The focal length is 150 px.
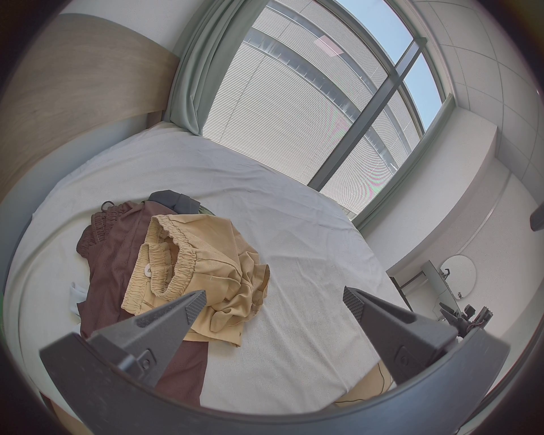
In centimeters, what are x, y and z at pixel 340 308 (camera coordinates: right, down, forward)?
(25.6, 33.9, 46.1)

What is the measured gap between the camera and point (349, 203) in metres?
1.882

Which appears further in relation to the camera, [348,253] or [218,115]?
[218,115]

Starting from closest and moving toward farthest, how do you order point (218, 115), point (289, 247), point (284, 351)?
point (284, 351)
point (289, 247)
point (218, 115)

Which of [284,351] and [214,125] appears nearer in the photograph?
[284,351]

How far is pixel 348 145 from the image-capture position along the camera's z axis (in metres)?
1.316

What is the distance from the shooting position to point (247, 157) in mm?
1162

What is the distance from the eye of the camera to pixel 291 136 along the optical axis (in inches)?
49.37

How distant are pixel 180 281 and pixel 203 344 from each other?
142mm

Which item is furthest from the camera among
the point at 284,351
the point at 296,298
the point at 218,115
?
the point at 218,115

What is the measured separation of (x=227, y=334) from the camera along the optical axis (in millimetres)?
221

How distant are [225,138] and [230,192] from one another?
0.775 m

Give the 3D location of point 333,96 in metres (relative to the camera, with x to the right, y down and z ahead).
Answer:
(0.569, -1.122, 1.054)

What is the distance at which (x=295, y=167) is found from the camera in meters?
1.501

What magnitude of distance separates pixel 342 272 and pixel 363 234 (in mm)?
1726

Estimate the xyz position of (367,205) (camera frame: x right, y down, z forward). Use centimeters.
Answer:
(136.2, -17.3, 186.5)

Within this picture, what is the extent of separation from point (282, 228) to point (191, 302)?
581 millimetres

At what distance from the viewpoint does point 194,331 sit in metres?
0.200

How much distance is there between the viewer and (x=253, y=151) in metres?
1.266

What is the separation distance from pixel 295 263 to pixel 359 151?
5.015 ft

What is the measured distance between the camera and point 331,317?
1.356 feet

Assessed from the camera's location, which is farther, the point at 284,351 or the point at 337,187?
the point at 337,187

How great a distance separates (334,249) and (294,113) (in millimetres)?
1151
